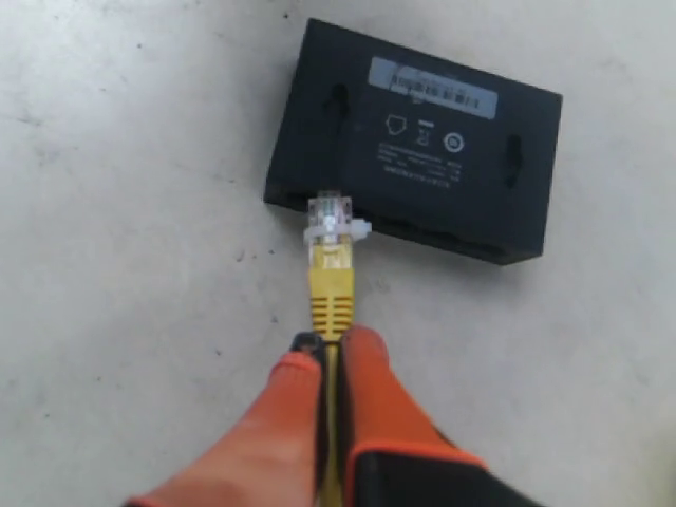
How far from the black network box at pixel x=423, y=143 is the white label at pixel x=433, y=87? 2 centimetres
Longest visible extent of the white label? 4 centimetres
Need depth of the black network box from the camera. 15 centimetres
